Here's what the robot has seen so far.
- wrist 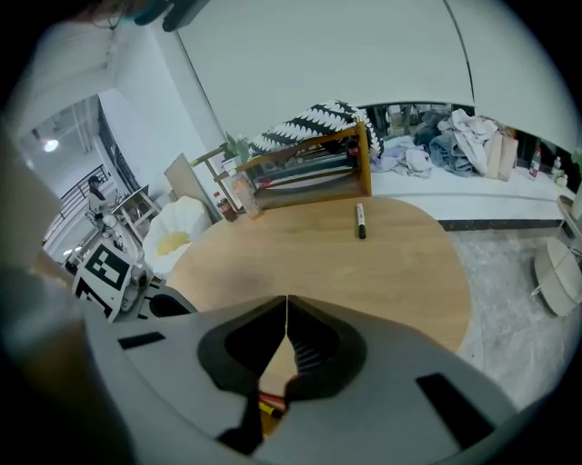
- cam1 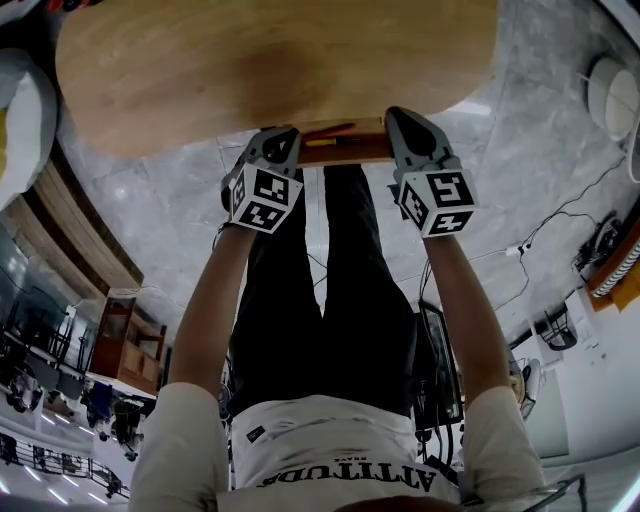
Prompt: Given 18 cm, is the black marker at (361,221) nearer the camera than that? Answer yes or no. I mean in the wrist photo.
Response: No

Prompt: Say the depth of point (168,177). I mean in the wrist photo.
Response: 131.3 cm

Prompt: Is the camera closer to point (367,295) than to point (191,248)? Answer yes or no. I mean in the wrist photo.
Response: Yes

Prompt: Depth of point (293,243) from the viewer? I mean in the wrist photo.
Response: 39.4 cm

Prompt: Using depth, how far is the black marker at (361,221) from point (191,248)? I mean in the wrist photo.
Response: 76.4 cm

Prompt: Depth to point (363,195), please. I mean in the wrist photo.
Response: 44.5 cm

